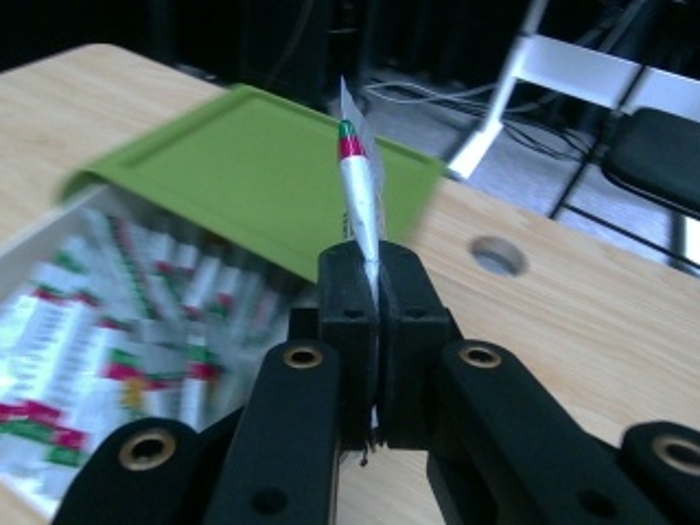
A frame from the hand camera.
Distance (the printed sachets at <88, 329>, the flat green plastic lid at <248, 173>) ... 10.2 centimeters
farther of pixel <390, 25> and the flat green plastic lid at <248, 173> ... Pixel <390, 25>
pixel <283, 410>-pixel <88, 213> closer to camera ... Pixel <283, 410>
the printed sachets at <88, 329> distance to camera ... 20.1 centimeters
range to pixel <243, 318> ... 20.3 centimeters
